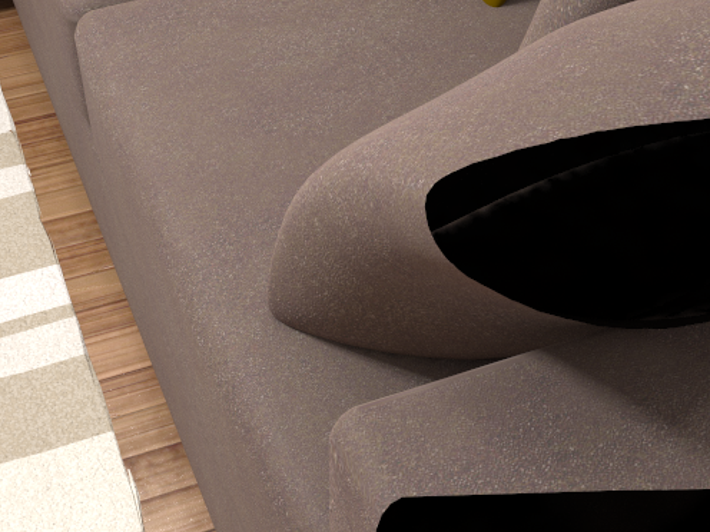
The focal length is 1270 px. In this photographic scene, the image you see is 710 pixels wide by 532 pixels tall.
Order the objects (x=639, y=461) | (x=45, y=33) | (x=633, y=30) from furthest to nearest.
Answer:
(x=45, y=33), (x=633, y=30), (x=639, y=461)

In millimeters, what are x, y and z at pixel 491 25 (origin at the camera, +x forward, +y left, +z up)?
(1696, -184, 324)

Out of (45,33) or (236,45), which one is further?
(45,33)

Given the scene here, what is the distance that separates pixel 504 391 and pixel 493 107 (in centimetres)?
21

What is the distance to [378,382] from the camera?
1.23 m

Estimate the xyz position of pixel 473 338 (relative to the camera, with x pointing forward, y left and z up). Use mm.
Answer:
(1123, -104, -64)

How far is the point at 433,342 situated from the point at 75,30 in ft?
3.04

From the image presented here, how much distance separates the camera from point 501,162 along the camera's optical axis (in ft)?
4.52

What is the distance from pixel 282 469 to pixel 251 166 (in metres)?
0.44

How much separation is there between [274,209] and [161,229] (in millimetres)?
135

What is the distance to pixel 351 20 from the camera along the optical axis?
1720 millimetres

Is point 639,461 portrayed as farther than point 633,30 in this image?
No

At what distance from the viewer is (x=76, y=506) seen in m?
1.82

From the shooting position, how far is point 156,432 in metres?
1.92

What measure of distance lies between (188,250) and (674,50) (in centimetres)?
64

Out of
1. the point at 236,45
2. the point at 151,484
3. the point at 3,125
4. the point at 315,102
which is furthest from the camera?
the point at 3,125

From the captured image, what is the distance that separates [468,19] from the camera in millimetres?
1711

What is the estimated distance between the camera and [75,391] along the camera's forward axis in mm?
1983

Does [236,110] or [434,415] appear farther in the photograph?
[236,110]

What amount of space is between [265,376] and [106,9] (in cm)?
77

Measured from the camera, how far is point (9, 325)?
2.10 metres

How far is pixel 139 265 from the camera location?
5.47 ft

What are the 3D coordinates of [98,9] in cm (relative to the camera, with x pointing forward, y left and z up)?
(180, 36, 37)
